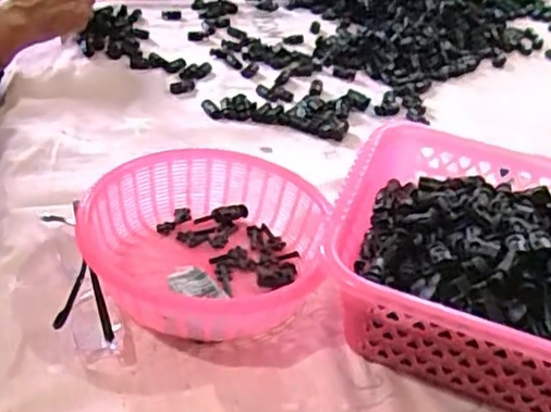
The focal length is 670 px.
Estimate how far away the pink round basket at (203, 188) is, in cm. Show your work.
Opposite edges: (75, 241), (324, 241)
Physical span ~ 17.0 cm
Span in pixels = 324 - 75 = 249 px
Depth = focal length * physical span / span in pixels = 670 * 17.0 / 249 = 45.7 cm
